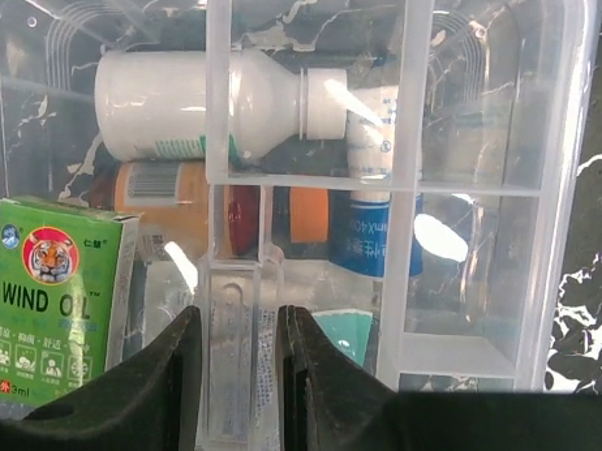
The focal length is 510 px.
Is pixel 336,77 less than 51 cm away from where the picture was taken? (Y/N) Y
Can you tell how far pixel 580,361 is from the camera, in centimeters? 26.0 cm
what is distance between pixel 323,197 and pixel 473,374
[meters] 0.099 m
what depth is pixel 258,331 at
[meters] 0.154 m
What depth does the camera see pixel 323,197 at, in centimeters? 21.7 cm
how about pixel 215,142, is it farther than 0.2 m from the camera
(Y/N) N
